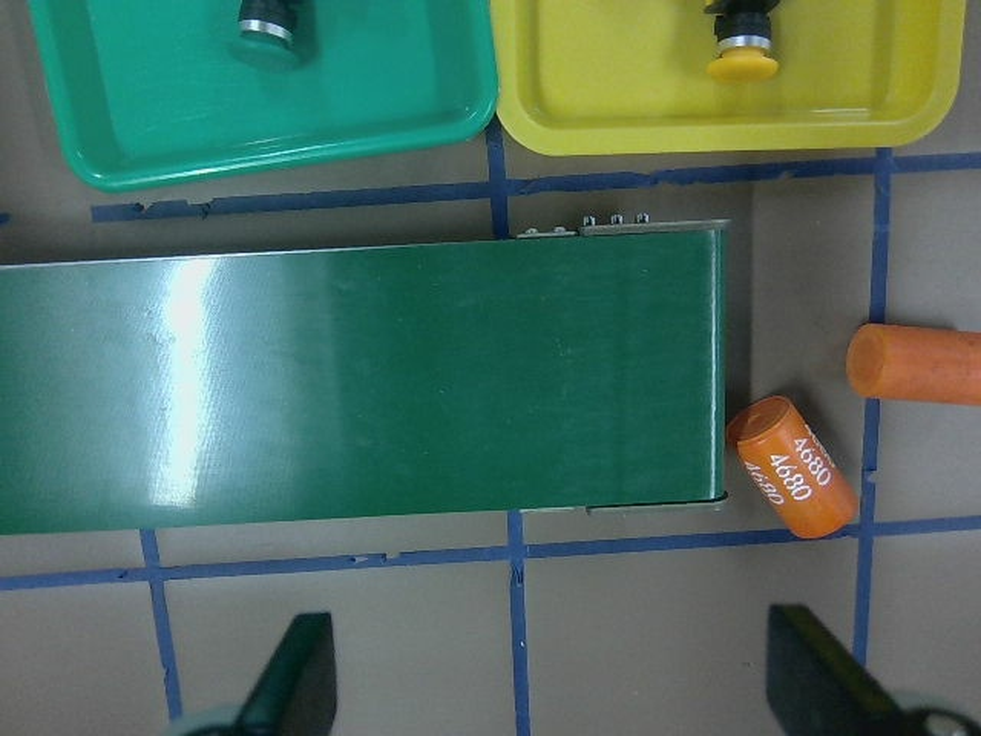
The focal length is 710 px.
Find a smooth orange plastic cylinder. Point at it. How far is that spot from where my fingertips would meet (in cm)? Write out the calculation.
Where the fingertips would meet: at (546, 624), depth ≈ 16.0 cm
Smooth orange plastic cylinder: at (782, 453), depth ≈ 42.3 cm
Ahead = object depth - fingertip depth = 42.3 - 16.0 = 26.3 cm
Right of the fingertips ≈ 16.0 cm
Down from the fingertips ≈ -0.7 cm
Straight-line distance = √(ahead² + right² + down²) = √(26.3² + 16.0² + (-0.7)²) = 30.8 cm
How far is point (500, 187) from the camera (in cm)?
43.4
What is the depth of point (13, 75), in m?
0.420
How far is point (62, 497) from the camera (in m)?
0.394
